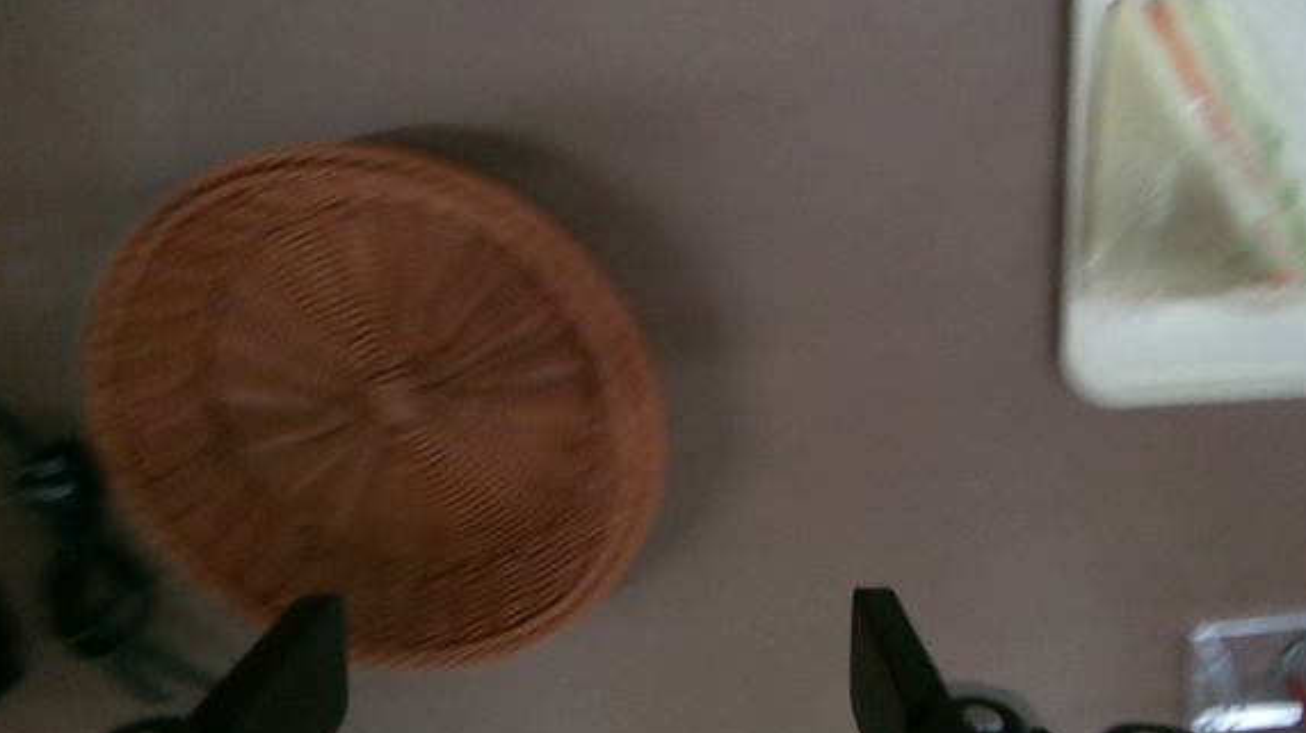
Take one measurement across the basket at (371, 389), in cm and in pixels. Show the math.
True size ≈ 28.7 cm
Edge pixels: (101, 286), (653, 515)
Size in pixels = √((653 − 101)² + (515 − 286)²) = 598 px
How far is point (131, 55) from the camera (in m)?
0.443
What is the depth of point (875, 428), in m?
0.484
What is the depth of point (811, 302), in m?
0.464
